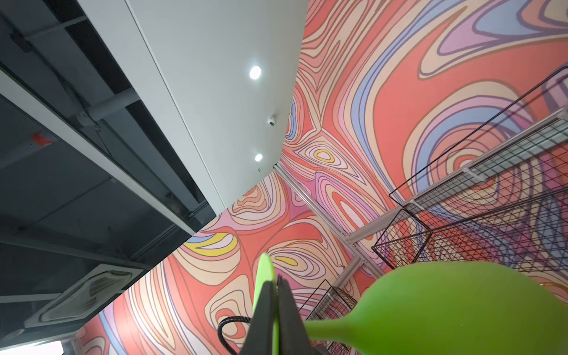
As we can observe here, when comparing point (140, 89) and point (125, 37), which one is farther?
point (140, 89)

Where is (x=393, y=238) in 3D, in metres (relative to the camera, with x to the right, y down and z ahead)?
(0.429, 0.204, 0.703)

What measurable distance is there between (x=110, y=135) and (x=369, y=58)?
2.452m

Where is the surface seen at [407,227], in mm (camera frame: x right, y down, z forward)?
(425, 147, 621)

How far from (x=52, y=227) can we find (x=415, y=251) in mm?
3707

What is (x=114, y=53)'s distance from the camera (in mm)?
1232

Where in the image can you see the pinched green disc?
[264, 277]

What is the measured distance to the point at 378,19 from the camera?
1.295 feet

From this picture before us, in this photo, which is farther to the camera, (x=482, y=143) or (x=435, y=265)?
(x=482, y=143)

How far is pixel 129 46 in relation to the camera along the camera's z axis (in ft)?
4.119

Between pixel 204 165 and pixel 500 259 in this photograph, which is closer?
pixel 500 259

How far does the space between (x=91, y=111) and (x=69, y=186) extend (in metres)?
1.513

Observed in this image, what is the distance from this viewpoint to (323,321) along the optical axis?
10.4 centimetres

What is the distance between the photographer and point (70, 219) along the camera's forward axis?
8.376 feet

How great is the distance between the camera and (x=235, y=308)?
78.5cm

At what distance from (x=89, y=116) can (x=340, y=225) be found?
1758 millimetres

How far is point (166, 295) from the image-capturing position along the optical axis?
79.4 cm

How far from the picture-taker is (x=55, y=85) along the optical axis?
143.5 centimetres
